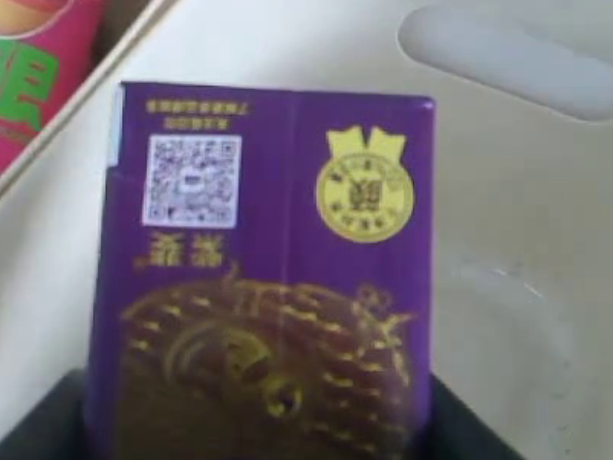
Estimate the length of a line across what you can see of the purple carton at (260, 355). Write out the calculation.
Actual size ~ 4.2 cm
Edge pixels: (92, 348), (429, 364)
Size in the image = sqrt((429 - 92)**2 + (364 - 348)**2) = 337 px
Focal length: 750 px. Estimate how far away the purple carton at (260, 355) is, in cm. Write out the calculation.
Depth = focal length * actual size / size in the image = 750 * 4.2 / 337 = 9.3 cm
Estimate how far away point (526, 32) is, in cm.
23.2
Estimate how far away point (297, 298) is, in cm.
9.5
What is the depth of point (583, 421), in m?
0.278
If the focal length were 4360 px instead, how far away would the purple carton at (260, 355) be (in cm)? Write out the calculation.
Depth = focal length * actual size / size in the image = 4360 * 4.2 / 337 = 54.3 cm
